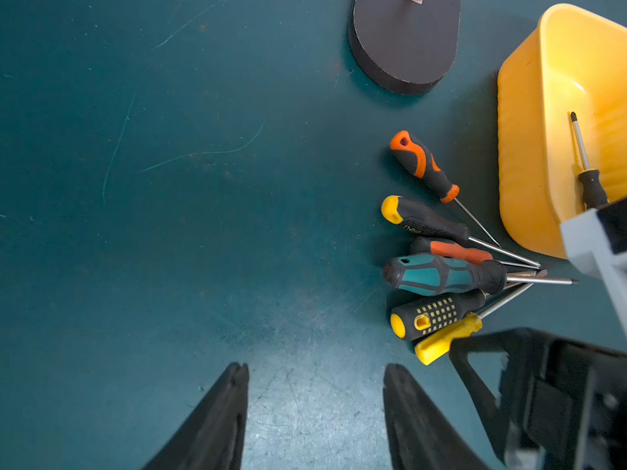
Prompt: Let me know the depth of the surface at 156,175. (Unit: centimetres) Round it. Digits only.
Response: 22

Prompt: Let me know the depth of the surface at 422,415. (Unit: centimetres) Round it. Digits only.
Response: 7

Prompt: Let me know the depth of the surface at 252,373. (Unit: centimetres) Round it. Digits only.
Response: 21

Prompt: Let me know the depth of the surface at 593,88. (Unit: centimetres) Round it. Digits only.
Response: 33

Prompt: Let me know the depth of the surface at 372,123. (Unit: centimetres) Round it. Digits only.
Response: 27

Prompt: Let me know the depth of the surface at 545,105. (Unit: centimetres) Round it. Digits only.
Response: 23

